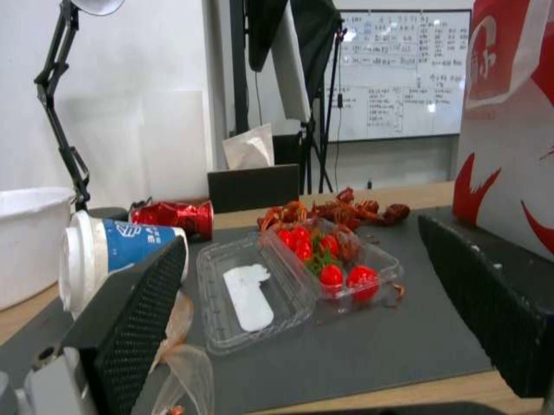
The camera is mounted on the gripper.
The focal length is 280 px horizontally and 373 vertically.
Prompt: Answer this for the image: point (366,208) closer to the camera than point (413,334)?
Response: no

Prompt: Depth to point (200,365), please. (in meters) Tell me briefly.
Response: The estimated depth of point (200,365) from the camera is 0.228m.

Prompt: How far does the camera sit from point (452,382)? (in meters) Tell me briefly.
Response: The distance from the camera to point (452,382) is 0.203m.

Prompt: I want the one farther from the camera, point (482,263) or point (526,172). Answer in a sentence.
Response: Comparing point (526,172) and point (482,263), the more distant object is point (526,172).

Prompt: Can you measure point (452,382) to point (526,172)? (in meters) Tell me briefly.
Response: Between point (452,382) and point (526,172), the distance is 0.313m.

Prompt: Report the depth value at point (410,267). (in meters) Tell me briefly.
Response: The estimated depth of point (410,267) from the camera is 0.372m.

